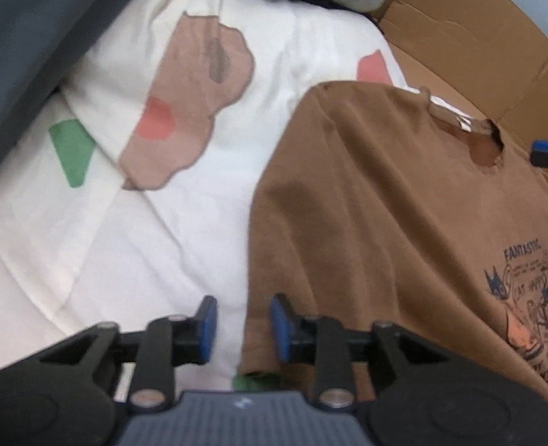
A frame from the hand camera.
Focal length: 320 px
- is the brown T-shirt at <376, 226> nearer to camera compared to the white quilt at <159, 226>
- no
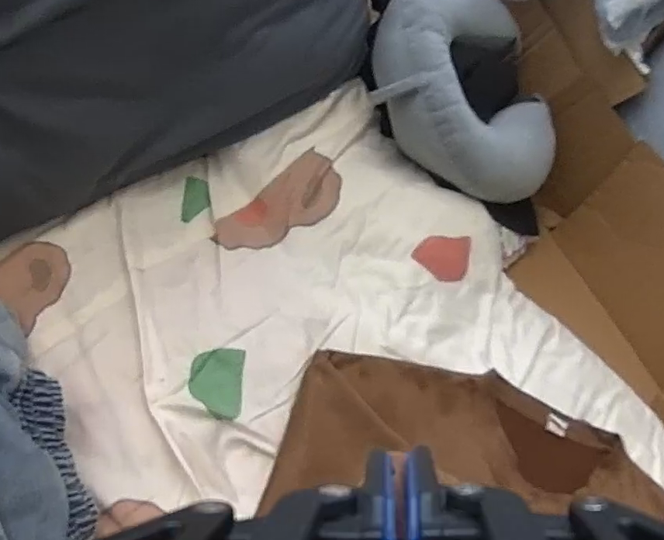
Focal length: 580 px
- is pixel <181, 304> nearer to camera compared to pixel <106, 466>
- no
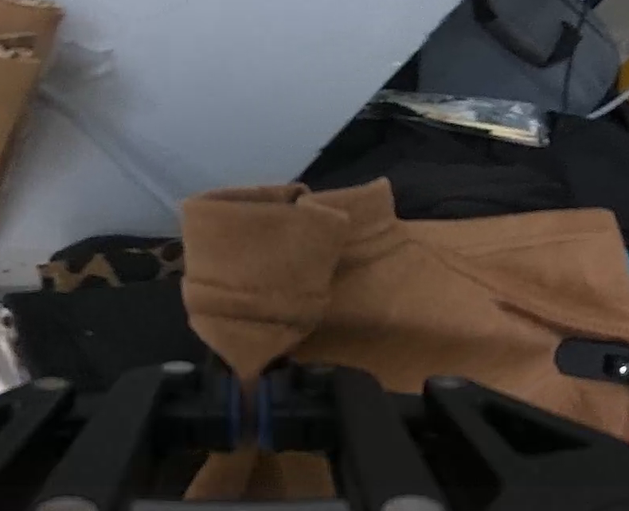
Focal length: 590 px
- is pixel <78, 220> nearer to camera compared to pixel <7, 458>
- no
